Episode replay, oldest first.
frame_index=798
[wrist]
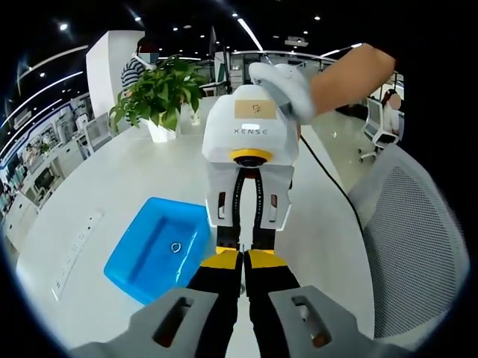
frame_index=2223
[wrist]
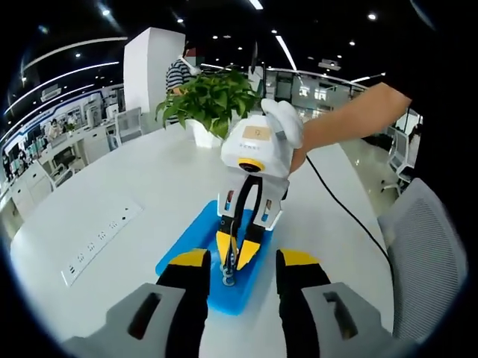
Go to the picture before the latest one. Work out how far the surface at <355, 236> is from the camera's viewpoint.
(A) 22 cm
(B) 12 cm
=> A
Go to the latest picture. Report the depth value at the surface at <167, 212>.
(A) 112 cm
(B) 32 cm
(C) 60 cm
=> B
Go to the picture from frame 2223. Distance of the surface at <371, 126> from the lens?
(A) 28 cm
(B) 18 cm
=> B
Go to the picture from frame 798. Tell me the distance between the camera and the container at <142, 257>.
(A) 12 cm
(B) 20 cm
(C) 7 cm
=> B
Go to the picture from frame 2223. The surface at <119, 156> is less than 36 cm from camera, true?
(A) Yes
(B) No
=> B
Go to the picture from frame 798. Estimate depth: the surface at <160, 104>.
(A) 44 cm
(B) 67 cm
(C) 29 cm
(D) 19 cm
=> A
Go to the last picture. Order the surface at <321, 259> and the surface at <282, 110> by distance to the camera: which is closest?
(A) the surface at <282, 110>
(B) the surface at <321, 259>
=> A
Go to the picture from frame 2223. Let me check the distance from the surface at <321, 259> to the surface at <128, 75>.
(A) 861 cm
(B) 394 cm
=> B
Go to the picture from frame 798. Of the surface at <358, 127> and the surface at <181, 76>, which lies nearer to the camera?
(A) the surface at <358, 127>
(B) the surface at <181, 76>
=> B
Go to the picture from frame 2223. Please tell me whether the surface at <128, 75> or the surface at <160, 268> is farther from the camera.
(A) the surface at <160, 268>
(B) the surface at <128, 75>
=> B
